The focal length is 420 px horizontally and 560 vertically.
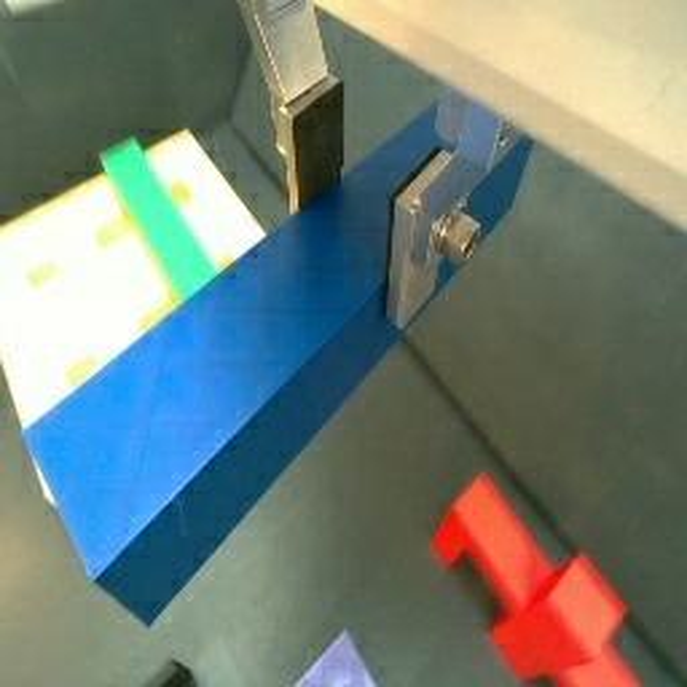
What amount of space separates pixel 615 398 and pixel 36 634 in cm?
45.2

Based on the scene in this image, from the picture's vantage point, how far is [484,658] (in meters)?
0.308

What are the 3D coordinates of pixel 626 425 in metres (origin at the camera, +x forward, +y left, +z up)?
(0.318, -0.223, -0.048)

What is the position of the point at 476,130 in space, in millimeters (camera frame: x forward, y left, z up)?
(115, -39, 44)

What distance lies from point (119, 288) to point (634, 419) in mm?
435

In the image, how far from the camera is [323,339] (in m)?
0.125

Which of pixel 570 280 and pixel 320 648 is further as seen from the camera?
pixel 570 280

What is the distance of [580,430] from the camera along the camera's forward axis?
0.336 metres

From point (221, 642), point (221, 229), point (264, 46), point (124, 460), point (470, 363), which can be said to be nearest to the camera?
point (124, 460)

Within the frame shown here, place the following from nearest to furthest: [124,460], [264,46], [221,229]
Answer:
[124,460] < [264,46] < [221,229]

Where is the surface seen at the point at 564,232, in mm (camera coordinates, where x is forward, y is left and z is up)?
(341, -188, 68)

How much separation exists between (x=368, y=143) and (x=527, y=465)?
28.5 centimetres

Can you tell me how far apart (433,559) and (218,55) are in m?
0.502

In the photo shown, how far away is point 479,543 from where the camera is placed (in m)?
0.279

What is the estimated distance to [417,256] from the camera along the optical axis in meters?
0.125

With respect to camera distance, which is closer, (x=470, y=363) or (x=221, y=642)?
(x=221, y=642)

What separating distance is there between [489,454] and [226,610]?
0.800 feet

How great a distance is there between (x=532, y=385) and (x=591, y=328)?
0.056m

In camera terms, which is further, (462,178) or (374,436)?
(374,436)

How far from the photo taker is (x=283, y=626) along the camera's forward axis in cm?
31.1

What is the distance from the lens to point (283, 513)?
0.348 meters

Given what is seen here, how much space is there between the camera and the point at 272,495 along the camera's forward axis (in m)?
0.354

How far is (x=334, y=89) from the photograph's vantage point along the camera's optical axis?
0.145 metres
